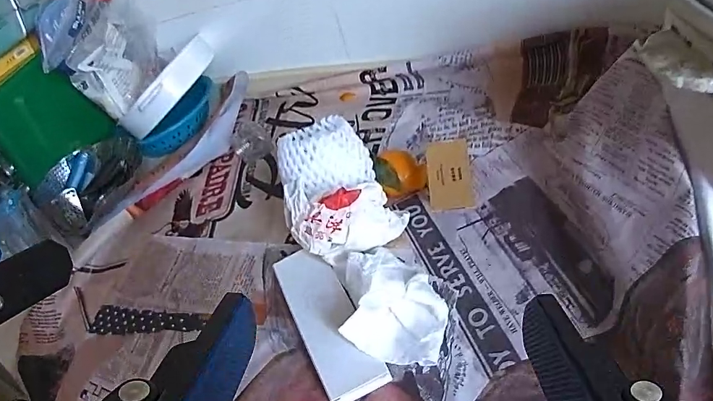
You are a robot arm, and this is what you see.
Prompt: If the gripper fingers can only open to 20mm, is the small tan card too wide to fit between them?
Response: yes

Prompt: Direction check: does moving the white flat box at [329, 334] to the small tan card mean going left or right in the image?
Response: right

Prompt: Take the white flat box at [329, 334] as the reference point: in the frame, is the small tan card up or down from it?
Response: up

